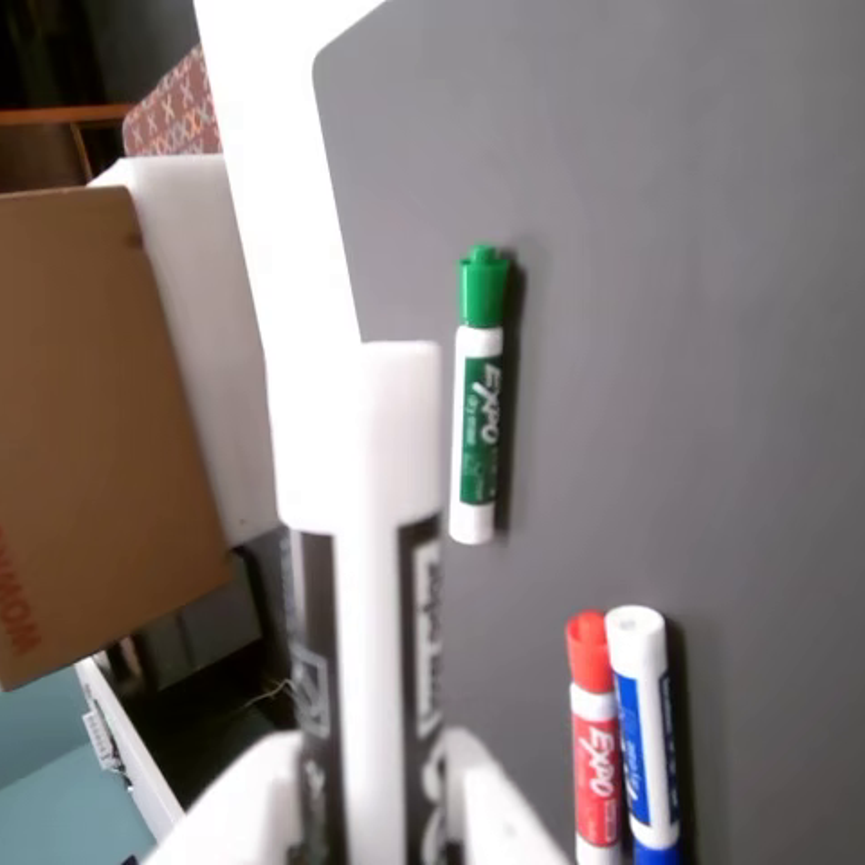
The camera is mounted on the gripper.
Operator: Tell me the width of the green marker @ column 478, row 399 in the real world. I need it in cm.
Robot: 1.7 cm
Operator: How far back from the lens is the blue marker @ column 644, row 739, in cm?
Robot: 21.7 cm
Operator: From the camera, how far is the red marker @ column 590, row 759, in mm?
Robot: 241 mm
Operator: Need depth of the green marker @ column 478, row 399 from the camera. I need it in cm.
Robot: 23.9 cm
